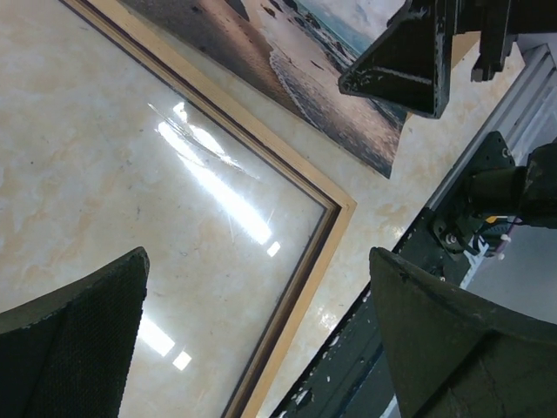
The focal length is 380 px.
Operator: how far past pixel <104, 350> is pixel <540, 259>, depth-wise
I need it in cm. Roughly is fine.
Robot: 52
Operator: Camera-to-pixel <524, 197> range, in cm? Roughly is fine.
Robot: 43
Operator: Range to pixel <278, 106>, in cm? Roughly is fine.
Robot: 36
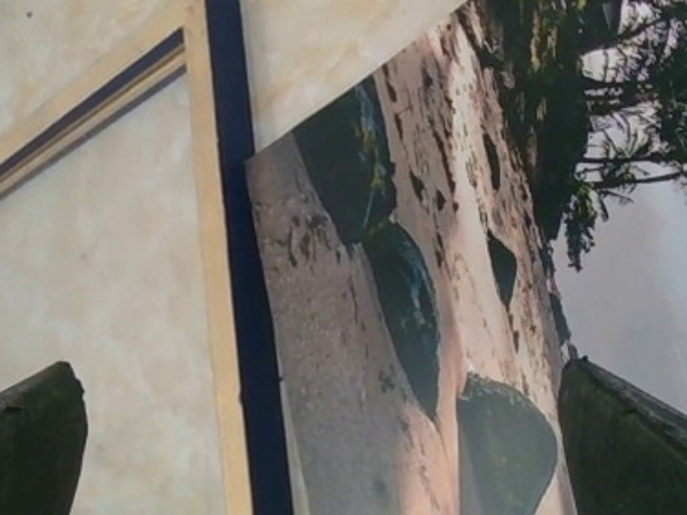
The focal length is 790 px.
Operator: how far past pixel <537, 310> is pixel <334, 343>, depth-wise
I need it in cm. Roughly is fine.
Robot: 5
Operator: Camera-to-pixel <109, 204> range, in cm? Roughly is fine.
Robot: 39
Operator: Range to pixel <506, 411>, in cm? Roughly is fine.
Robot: 22
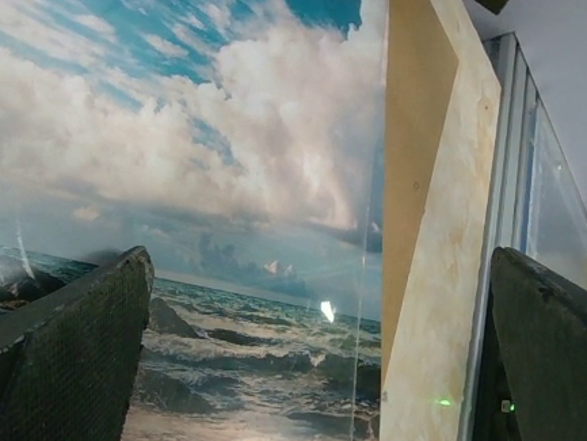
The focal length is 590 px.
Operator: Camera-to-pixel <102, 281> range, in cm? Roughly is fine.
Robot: 12
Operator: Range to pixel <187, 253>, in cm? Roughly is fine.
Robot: 17
